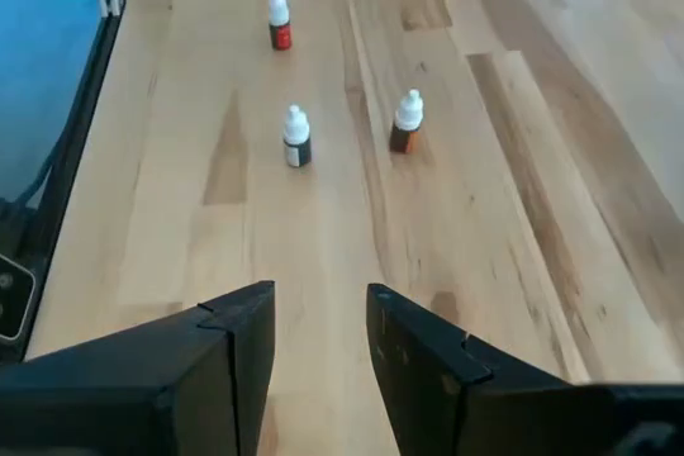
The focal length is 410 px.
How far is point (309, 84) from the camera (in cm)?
33.8
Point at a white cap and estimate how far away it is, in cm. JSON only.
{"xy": [409, 115], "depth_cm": 26.6}
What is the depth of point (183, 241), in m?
0.273
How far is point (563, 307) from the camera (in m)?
0.228
